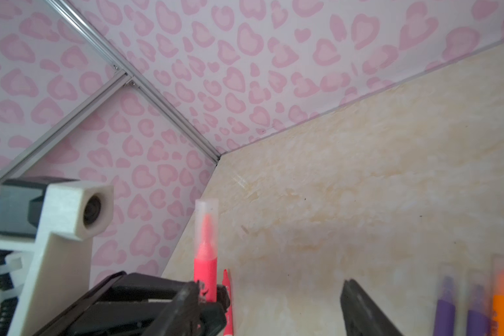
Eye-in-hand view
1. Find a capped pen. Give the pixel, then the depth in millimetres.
(205, 276), 140 mm
